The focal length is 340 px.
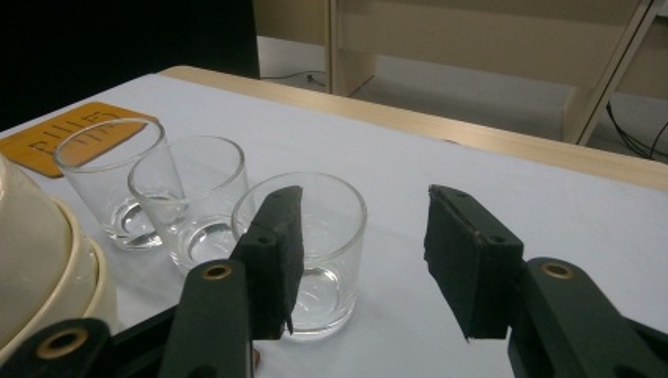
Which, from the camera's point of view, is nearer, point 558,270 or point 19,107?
point 558,270

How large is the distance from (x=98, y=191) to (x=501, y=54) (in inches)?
61.85

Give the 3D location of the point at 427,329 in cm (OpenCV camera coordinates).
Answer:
(6.1, 9.1, 22.2)

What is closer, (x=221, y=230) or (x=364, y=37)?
(x=221, y=230)

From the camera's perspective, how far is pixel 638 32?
1176 millimetres

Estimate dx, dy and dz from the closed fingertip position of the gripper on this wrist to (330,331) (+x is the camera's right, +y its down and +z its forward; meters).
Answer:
(-0.011, 0.082, 0.102)

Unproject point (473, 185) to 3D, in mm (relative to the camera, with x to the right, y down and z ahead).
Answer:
(138, -5, 338)

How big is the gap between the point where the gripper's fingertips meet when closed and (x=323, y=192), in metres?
0.10

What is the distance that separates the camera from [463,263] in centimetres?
7.8

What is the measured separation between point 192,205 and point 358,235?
101 mm

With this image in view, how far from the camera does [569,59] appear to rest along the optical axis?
4.353ft

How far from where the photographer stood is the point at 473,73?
7.690 feet

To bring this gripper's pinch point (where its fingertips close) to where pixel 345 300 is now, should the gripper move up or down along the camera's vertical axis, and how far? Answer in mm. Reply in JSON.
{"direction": "down", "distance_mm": 58}

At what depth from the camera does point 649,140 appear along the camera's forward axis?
5.227 feet

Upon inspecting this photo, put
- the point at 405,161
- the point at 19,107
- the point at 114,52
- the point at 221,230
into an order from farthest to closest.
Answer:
the point at 114,52 > the point at 19,107 > the point at 405,161 > the point at 221,230

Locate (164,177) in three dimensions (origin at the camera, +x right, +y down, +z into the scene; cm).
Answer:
(-12.2, -0.9, 24.7)

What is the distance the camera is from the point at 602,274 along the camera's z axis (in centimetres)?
25.4

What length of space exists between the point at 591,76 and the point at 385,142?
1.39 m

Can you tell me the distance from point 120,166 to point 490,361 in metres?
0.27

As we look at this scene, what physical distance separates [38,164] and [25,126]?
122 millimetres

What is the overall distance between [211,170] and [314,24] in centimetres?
169.3

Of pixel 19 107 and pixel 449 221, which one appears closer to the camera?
pixel 449 221

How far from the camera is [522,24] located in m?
1.32

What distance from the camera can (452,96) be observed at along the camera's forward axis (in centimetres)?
207.1

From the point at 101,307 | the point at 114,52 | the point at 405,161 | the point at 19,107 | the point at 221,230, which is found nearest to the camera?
the point at 101,307

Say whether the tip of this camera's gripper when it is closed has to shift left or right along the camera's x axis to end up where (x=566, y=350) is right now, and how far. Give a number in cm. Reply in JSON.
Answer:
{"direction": "right", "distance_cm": 2.5}

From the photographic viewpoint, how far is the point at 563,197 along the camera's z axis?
0.32 meters
